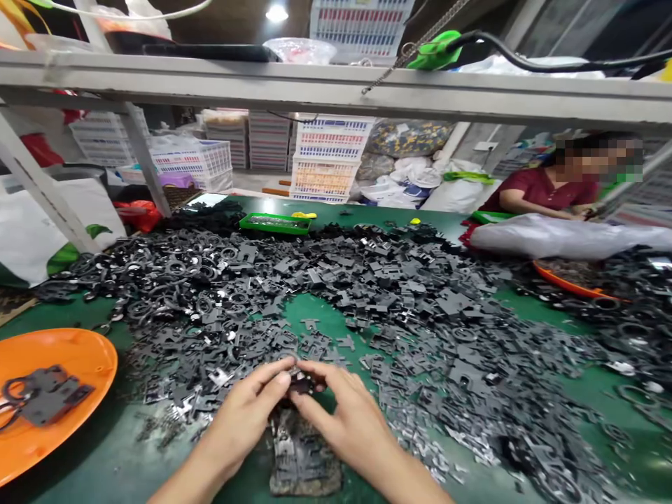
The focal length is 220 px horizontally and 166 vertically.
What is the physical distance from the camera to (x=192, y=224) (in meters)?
0.655

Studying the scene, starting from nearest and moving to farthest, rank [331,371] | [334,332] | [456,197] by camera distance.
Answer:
[331,371] < [334,332] < [456,197]

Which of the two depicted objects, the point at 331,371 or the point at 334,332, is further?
the point at 334,332

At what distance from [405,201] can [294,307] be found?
2.376 m

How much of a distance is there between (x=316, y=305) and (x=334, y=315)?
0.146 feet

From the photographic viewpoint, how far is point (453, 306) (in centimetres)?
50.8

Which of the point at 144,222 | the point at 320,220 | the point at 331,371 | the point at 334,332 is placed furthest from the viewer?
the point at 320,220

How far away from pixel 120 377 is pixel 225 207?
831 mm

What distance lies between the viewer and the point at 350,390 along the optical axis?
252 millimetres

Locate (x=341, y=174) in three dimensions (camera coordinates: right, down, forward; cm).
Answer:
(3.5, -94.7, 207.7)

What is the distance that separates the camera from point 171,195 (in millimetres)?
903

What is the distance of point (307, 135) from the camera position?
1781mm

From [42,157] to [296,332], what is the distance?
1.118 m

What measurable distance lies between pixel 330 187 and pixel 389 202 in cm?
68.9

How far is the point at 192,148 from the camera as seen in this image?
6.786 ft

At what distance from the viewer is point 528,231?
0.765 metres

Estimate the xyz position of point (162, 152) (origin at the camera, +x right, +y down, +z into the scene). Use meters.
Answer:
(-1.859, -1.438, 1.993)

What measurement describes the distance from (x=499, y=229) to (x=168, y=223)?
1.073 meters

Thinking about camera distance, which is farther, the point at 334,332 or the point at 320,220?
the point at 320,220

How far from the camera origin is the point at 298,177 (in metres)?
2.104

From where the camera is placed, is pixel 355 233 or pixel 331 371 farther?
pixel 355 233

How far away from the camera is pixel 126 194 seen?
3.270 ft

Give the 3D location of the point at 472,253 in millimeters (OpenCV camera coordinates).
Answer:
(437, 3, 866)
